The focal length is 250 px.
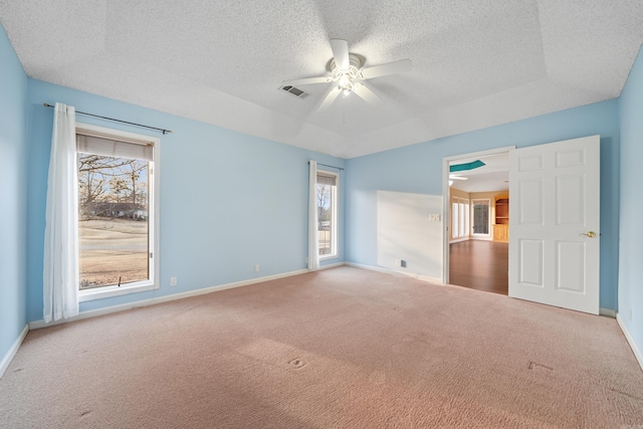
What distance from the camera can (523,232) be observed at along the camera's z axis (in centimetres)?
345

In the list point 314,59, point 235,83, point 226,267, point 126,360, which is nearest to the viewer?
point 126,360

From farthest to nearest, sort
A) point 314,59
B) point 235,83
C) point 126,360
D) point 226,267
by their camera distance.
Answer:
point 226,267 → point 235,83 → point 314,59 → point 126,360

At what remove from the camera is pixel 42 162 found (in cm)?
260

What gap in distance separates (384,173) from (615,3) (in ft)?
11.8

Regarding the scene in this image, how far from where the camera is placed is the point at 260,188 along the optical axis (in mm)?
4426

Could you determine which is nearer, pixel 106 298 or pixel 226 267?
pixel 106 298

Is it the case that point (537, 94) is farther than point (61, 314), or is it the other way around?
point (537, 94)

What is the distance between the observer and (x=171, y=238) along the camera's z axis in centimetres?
345

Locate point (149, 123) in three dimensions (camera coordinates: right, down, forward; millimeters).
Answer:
(-2250, -1194, 3277)

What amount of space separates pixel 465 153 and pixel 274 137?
3250 mm

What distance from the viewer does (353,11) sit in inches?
78.7

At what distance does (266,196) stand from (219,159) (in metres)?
1.01

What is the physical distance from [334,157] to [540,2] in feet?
13.4

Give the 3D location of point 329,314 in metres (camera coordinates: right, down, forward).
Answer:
(0.09, 1.19, 2.97)

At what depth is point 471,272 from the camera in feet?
17.1

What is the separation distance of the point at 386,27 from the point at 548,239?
10.7 ft

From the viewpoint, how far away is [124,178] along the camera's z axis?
3.41m

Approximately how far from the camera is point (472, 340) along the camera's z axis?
93.3 inches

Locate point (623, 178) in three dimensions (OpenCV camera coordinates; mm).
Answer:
(3214, -385, 2672)

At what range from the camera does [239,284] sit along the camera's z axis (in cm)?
412

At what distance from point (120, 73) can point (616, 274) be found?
5988 mm

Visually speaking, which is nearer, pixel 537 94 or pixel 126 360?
pixel 126 360
